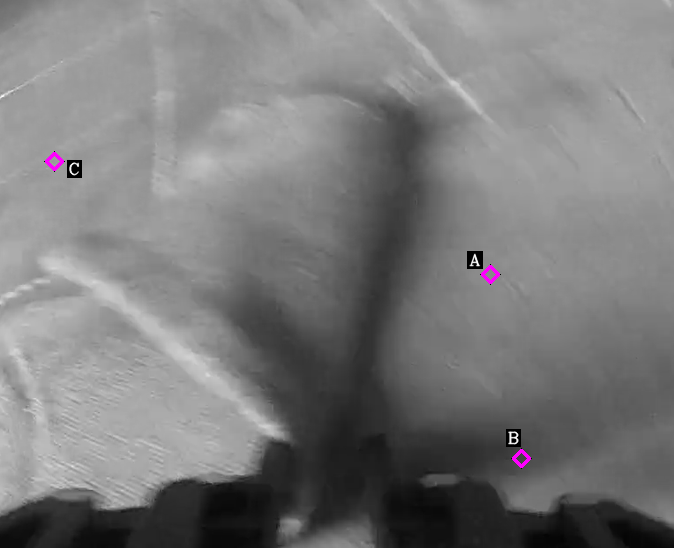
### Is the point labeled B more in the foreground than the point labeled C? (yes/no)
Yes.

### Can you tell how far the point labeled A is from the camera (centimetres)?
19.8

